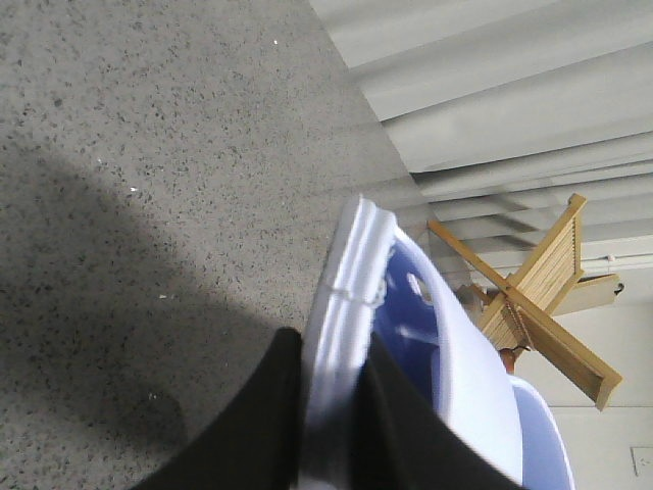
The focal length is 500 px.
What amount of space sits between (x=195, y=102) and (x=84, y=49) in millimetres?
88

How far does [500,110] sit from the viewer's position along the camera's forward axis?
29.45 inches

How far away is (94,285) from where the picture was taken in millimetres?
245

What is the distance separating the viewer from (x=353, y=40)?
605 millimetres

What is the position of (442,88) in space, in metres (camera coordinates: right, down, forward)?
(0.155, -0.184, 0.683)

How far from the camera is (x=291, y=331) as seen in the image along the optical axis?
0.112 meters

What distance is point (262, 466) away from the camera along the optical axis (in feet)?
0.213

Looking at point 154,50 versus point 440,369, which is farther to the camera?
point 154,50

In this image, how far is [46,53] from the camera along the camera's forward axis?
0.238m

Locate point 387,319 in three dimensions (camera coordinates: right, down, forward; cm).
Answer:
(1.8, 2.9, 15.5)

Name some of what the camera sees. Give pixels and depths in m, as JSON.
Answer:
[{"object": "wooden cross-legged stand", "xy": [541, 296], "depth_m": 1.107}]

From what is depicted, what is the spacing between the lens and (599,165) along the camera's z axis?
0.881m

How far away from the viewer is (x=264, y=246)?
398 millimetres

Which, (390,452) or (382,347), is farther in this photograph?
(382,347)

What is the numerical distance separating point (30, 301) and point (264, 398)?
176 millimetres

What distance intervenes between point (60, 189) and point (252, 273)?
0.544ft

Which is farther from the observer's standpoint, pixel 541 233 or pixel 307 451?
pixel 541 233

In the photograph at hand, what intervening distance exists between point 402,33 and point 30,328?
1.673ft
